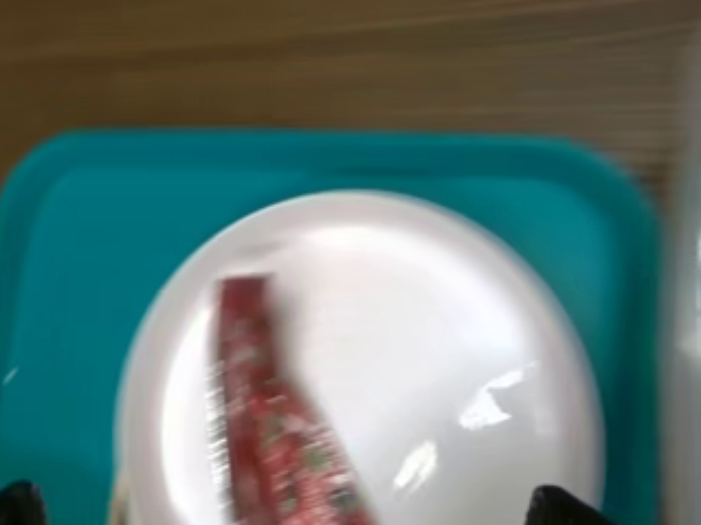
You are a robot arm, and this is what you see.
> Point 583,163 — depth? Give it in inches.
The camera sees point 583,163 at a depth of 10.6 in.
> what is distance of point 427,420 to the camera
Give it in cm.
Measured from the camera, point 427,420 is 27.9 cm away.
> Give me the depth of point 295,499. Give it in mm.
In camera coordinates, point 295,499 has a depth of 277 mm.
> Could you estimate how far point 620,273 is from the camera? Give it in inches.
Looking through the camera, point 620,273 is about 10.5 in away.
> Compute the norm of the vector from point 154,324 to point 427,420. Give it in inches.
A string stretched from point 154,324 to point 427,420 would measure 4.7 in.
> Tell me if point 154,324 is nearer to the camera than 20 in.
yes
